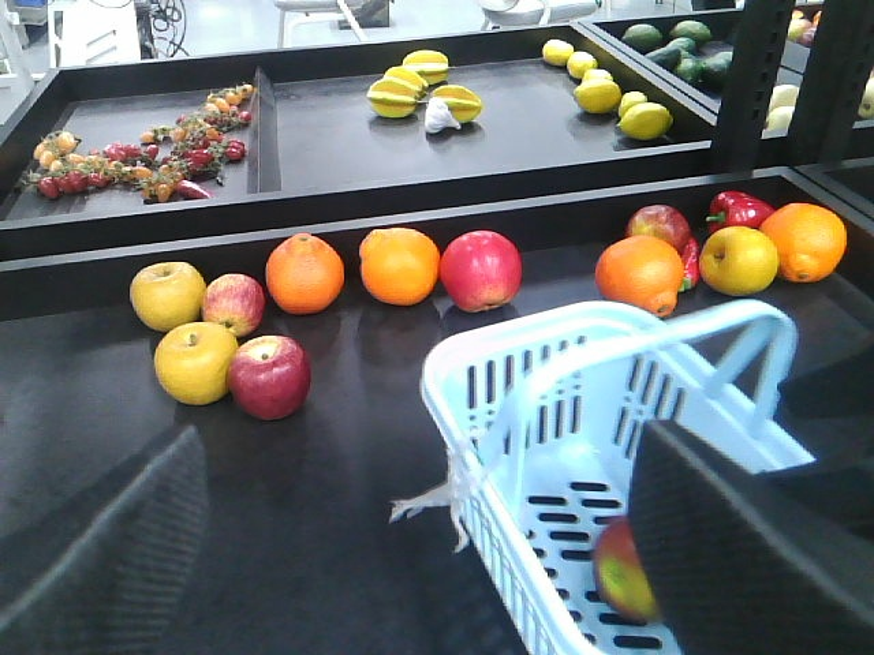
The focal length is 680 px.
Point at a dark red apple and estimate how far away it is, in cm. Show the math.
Location: (663, 221)
Endpoints: (633, 215), (690, 233)
Size in pixels = sqrt((690 - 633)^2 + (233 - 215)^2) = 60 px
Actual size: about 7.1 cm
Distance from the camera = focal length * actual size / size in pixels = 680 * 7.1 / 60 = 80.5 cm
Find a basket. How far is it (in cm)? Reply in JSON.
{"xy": [556, 476], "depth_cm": 59.1}
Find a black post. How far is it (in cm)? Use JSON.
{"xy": [762, 27], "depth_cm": 82.4}
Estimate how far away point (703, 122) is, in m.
1.079
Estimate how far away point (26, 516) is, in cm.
57.5
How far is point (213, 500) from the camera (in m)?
0.585
